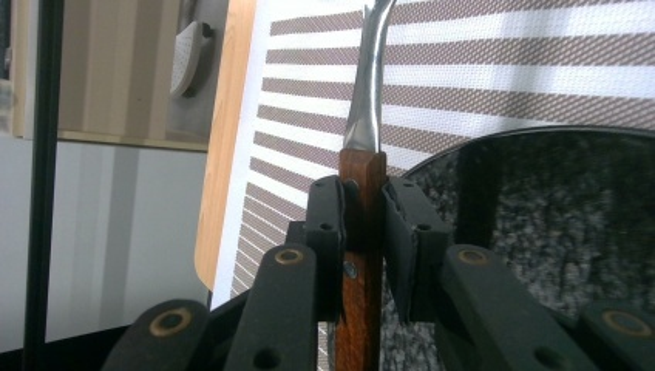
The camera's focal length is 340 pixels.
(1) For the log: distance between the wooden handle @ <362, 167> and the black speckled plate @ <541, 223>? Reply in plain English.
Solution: They're about 8.1 centimetres apart.
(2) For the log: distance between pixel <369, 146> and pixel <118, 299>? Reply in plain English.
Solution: They're about 140.8 centimetres apart.
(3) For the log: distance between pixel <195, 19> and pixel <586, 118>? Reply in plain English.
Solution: They're about 195.0 centimetres apart.
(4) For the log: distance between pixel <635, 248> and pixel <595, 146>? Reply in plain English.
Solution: They're about 3.6 centimetres apart.
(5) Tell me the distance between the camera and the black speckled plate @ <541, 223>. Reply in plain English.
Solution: Looks like 12.8 centimetres.
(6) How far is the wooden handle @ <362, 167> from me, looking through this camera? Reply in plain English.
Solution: 9.6 centimetres or so.
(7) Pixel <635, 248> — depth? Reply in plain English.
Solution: The depth is 10.9 centimetres.
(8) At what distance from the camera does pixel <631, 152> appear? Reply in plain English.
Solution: The camera is 10.5 centimetres from pixel <631, 152>.
